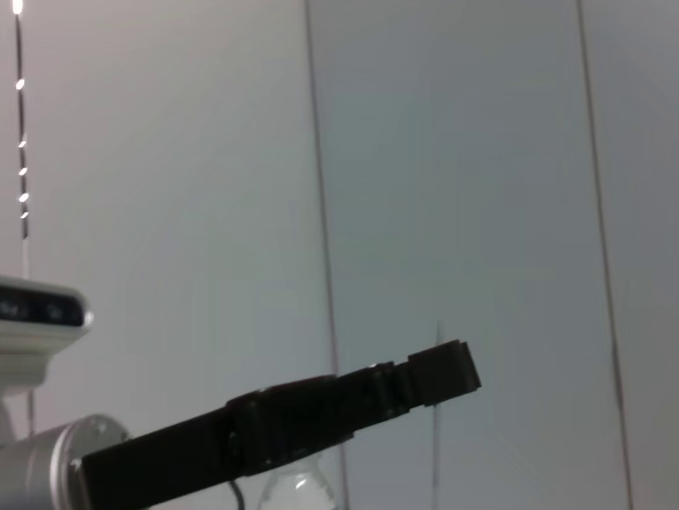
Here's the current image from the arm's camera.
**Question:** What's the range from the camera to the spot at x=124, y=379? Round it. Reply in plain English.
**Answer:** The camera is separated from the spot at x=124, y=379 by 78 centimeters.

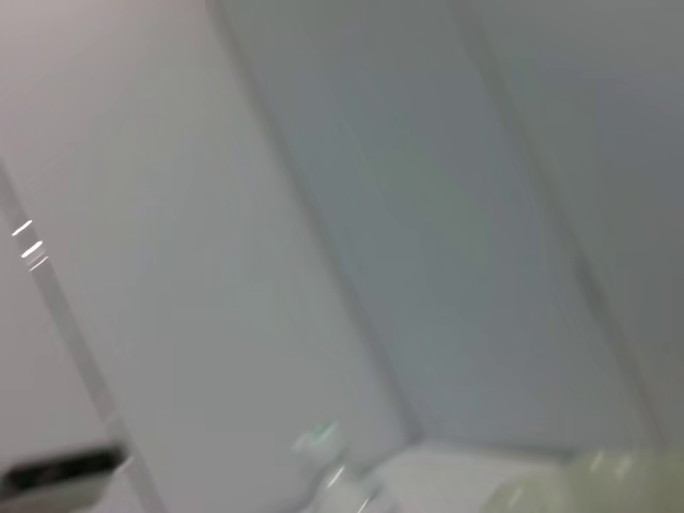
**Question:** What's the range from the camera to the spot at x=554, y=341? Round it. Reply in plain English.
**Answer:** The camera is separated from the spot at x=554, y=341 by 67 centimeters.

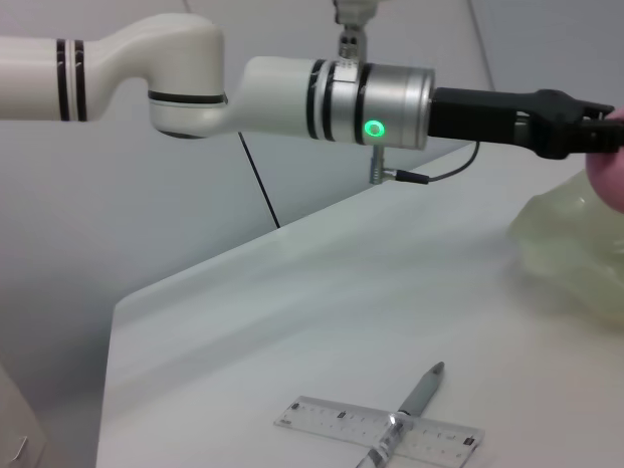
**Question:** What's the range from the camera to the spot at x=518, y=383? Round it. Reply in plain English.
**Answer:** The camera is separated from the spot at x=518, y=383 by 38 centimeters.

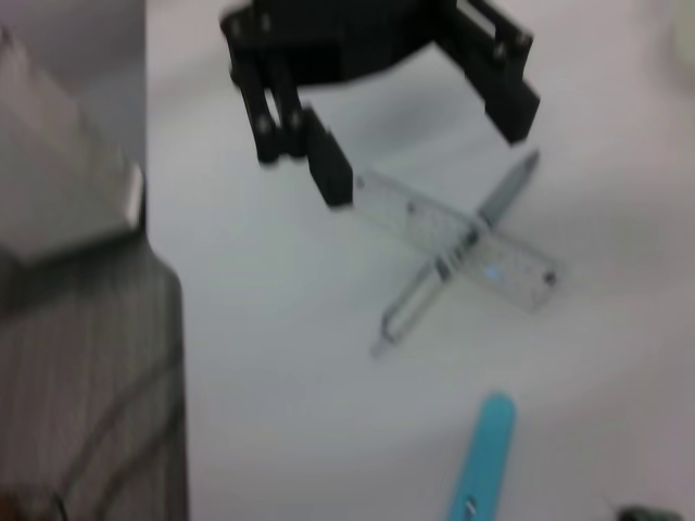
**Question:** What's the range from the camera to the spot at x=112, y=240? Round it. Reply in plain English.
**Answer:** The camera is separated from the spot at x=112, y=240 by 171 centimeters.

